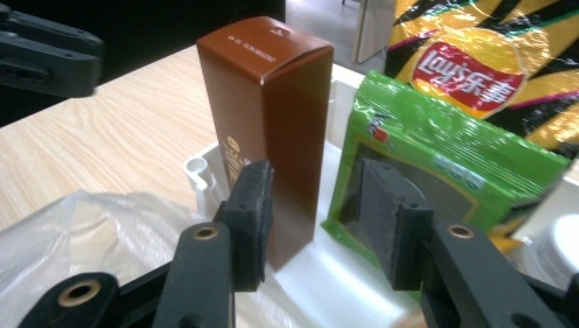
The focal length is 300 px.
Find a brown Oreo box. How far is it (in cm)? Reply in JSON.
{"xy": [266, 63], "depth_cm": 13.4}
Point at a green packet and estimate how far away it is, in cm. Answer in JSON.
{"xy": [479, 171], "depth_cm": 15.6}
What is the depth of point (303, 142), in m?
0.176
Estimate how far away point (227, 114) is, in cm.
16.4
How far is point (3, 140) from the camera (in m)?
0.380
